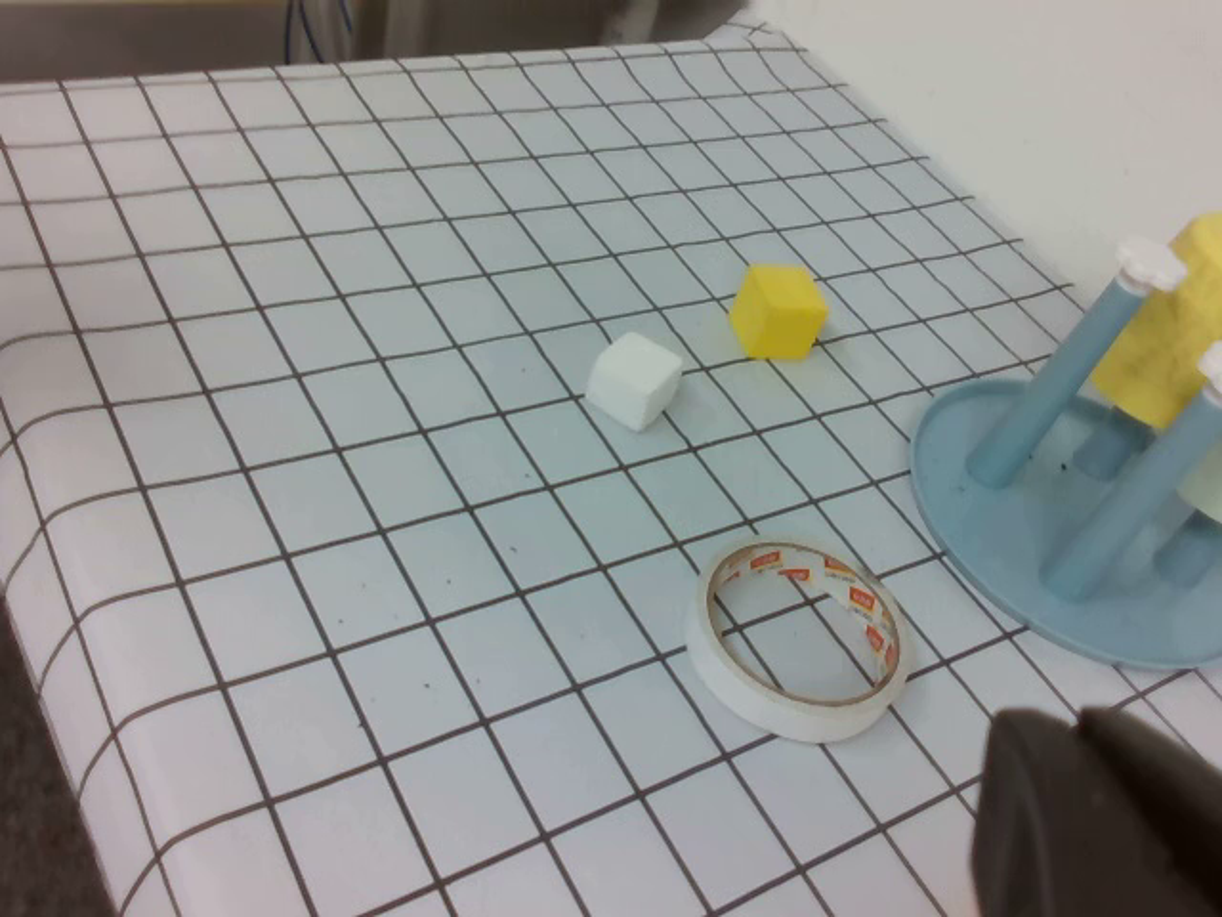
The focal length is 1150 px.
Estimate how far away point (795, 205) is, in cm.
71.1
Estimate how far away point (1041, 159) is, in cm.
75.3
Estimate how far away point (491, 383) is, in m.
0.537
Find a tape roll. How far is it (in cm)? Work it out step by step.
Location: (787, 715)
Opposite edges: (697, 592), (899, 693)
Span in the image = √((899 − 697)² + (693 − 592)²) = 226 px
Real span ≈ 8.6 cm
Depth = focal length × real span ÷ span in the image = 1150 × 8.6 ÷ 226 = 43.8 cm
